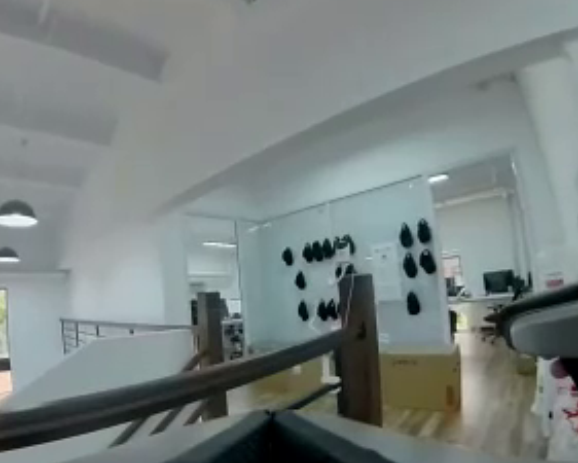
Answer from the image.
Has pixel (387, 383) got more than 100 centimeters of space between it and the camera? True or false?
true
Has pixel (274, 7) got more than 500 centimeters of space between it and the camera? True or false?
false
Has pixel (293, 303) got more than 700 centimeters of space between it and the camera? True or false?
false
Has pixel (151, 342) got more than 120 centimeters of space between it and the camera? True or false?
true
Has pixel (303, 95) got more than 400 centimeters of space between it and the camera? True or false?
false
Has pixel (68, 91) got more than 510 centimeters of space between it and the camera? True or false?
false
